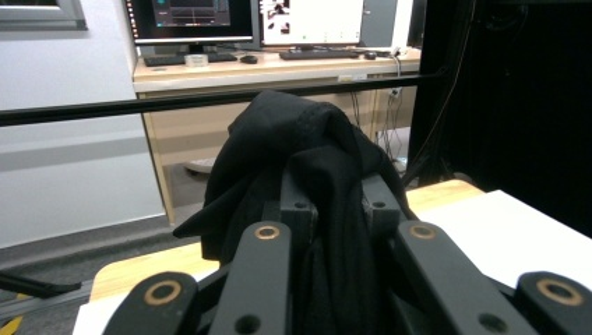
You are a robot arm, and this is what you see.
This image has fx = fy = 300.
(1) Give me the depth of the keyboard near column 317, row 53. Answer in m.
Solution: It's about 1.67 m away.
(2) Give me the depth of the wooden desk near column 279, row 69. Answer in m.
Solution: It's about 1.40 m away.
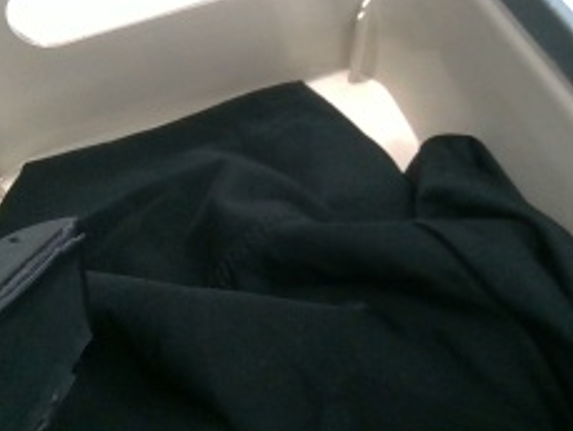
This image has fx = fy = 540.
(3) Give me the depth of the surface at column 449, row 78. Answer in m.
Solution: It's about 0.19 m away.
(4) Give me the depth of the surface at column 43, row 246. Answer in m.
Solution: It's about 0.08 m away.
